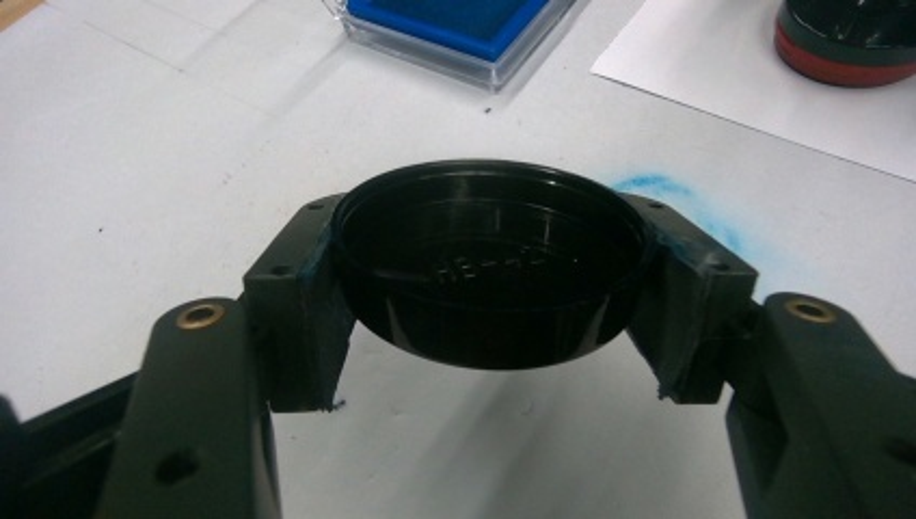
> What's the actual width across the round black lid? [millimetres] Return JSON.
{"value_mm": 57}
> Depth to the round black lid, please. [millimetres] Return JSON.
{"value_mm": 101}
